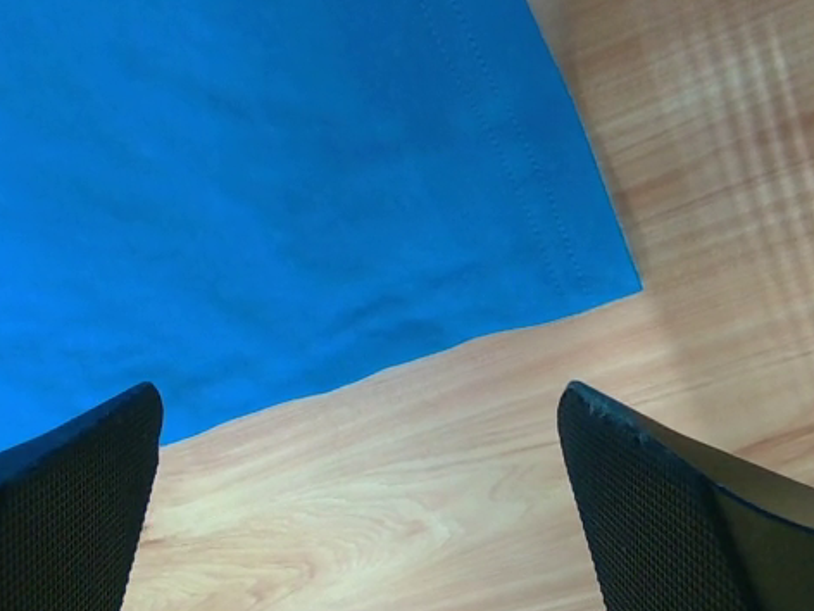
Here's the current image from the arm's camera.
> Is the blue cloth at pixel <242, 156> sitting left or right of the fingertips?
Left
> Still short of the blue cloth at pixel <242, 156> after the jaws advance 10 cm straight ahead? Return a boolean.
False
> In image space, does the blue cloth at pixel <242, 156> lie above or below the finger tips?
Above
